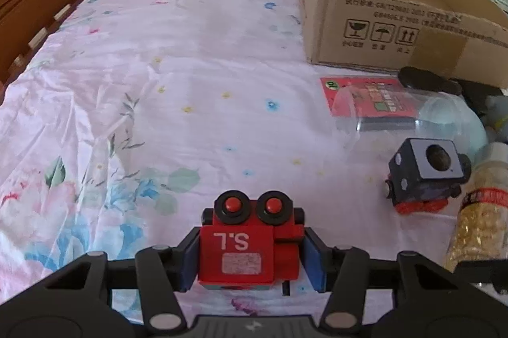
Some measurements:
Query: Horizontally in the image, is the red toy train at (x=251, y=240) on the left or the right of the cardboard box at (x=375, y=7)?
Result: Left
Query: Does sliding the red toy train at (x=251, y=240) across to the cardboard box at (x=375, y=7) bring it closer to the camera or take it farther from the camera?
Result: Farther
Query: To drag the red toy train at (x=251, y=240) across to the cardboard box at (x=375, y=7), does it go up or down in the image?
Result: Up
Query: Is the red toy train at (x=251, y=240) too broad to fit between fingers with a 0.02 m opening?
Result: Yes
